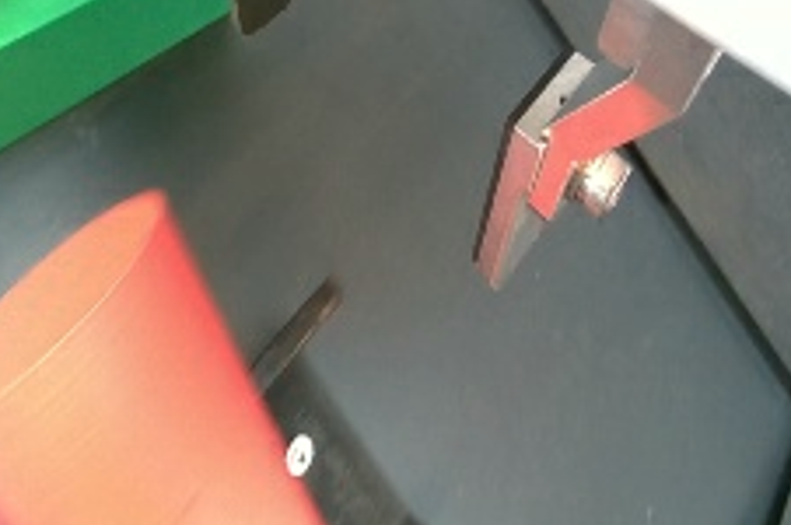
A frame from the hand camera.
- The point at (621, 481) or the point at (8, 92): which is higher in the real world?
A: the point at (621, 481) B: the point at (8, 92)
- B
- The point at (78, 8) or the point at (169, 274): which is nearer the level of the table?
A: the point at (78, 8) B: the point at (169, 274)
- A
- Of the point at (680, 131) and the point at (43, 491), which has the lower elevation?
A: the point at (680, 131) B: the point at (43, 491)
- A
